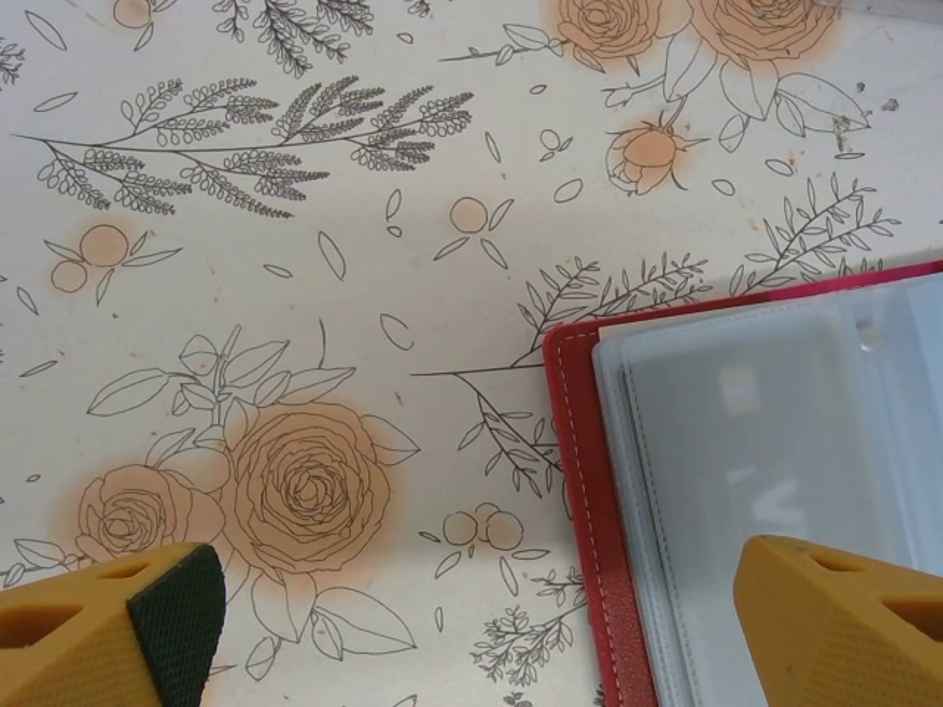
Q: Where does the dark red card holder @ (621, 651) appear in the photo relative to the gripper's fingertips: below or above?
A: Below.
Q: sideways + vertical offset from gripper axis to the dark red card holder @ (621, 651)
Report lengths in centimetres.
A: Right by 3 cm and down by 5 cm.
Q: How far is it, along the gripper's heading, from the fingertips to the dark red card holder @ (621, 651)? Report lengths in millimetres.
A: 21 mm.
